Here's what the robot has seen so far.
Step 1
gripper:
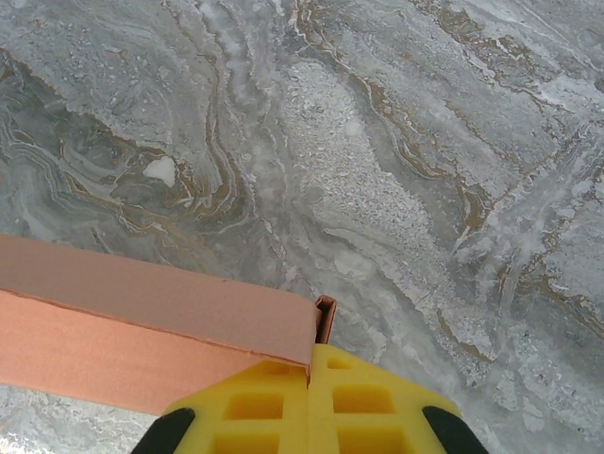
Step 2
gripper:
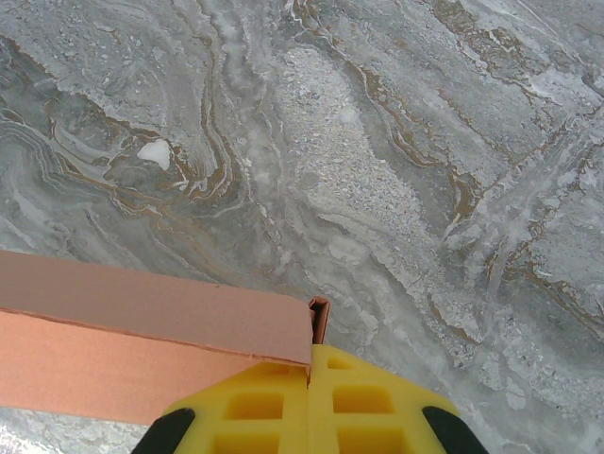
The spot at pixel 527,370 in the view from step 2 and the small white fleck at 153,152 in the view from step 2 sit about 260 mm from each other.
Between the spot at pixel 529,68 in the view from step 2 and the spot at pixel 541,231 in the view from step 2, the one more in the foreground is the spot at pixel 541,231 in the view from step 2.
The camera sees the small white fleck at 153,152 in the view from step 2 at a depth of 232 mm.
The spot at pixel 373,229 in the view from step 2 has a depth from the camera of 229 mm.
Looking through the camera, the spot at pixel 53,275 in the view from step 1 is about 112 mm away.
